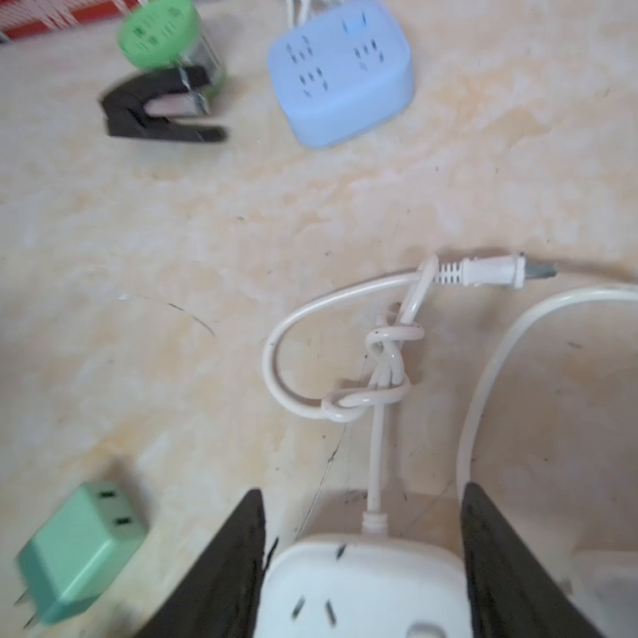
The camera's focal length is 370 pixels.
> To pass between the white socket block at 367,589 and the round green socket without going around either, which side of the round green socket should the fingers skim past, left or right?
right
> Sliding the black stapler straight sideways out of the frame, which way is the shorter trip, left or right?
left
> Suppose the image is rotated 180 degrees. Which of the black stapler or the white socket block at 367,589 would end up nearer the bottom edge?
the black stapler
> Is it wrong to say that the round green socket sits right of the blue socket block at 341,70 from the camera's point of view?
yes
> If this photo were rotated a quarter turn clockwise, which part would the black stapler end up in, top or bottom?
top
